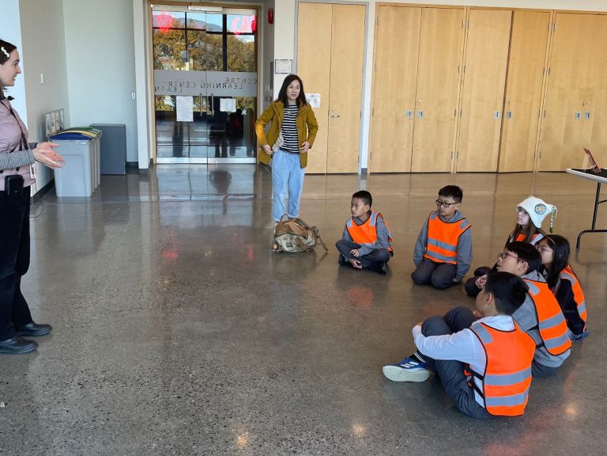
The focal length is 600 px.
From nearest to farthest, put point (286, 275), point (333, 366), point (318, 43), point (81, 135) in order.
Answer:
point (333, 366) < point (286, 275) < point (81, 135) < point (318, 43)

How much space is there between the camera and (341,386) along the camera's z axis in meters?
3.21

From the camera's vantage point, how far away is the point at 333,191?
8.89 meters

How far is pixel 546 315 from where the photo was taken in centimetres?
324

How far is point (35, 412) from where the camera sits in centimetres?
288

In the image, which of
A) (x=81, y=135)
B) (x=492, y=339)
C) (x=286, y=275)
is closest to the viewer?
(x=492, y=339)

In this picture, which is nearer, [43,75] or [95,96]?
[43,75]

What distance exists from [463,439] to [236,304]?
6.65ft

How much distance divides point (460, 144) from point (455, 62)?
146 cm

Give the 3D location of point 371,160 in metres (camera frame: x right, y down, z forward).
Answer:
(1.21, -1.20, 10.67)

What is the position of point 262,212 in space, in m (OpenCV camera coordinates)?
(-0.50, -0.19, 7.34)

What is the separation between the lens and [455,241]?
4.76 m

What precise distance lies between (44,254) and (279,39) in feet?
19.2

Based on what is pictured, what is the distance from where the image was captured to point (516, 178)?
1054 cm

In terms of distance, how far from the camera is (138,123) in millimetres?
10155

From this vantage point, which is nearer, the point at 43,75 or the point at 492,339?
the point at 492,339

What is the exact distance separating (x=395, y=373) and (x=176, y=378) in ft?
3.90

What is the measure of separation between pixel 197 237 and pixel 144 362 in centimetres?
277

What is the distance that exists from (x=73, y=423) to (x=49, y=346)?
0.93m

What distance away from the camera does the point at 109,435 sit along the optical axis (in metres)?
2.72

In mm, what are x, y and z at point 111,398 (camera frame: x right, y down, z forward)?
(-974, 865, 3029)

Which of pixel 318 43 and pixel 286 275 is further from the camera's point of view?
pixel 318 43

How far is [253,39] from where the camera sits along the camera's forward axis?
11.3 metres
